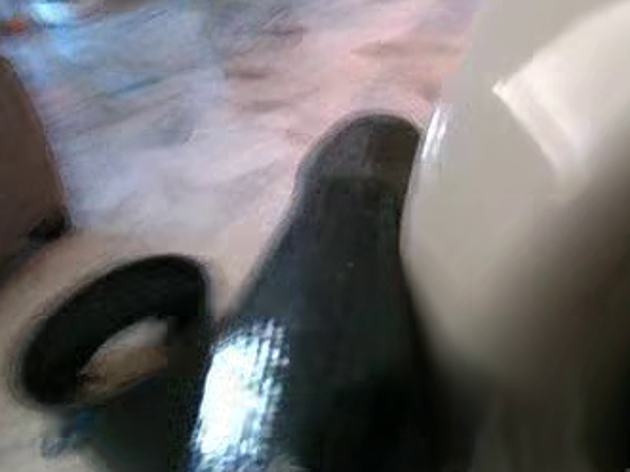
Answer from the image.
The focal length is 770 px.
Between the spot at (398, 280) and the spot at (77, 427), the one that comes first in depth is the spot at (398, 280).
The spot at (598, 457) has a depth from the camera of 70mm.
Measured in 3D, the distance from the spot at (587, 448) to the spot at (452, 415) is 13mm.
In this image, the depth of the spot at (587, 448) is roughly 68mm.
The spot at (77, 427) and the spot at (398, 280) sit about 933mm from each other.
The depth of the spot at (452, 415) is 68mm.
